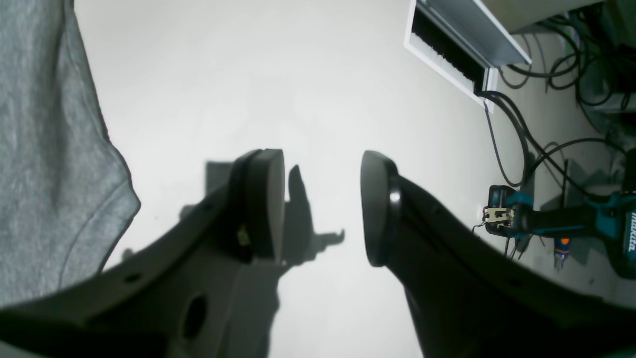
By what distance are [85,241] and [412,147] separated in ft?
1.148

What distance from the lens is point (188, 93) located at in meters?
0.226

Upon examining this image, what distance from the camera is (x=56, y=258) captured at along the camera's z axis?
0.177 meters

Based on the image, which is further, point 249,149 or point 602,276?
point 602,276

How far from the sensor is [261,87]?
0.259 metres

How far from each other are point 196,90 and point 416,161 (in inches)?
10.97

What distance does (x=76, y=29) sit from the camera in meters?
0.185

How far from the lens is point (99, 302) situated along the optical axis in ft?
0.154

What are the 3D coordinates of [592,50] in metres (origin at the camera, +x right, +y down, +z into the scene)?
(0.707, -0.331, 0.687)

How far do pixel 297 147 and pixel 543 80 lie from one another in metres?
0.616

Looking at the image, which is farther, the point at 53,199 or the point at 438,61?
the point at 438,61

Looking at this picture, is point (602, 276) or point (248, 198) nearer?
point (248, 198)

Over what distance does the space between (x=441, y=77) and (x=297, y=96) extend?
0.822ft

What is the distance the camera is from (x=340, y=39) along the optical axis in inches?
12.12

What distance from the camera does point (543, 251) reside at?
570 mm

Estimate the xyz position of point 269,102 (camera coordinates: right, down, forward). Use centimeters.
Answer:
(-4.6, -7.4, 26.3)

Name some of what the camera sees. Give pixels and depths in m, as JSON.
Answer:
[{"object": "cordless drill", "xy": [586, 225], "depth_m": 0.367}]

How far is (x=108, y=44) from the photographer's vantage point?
198mm
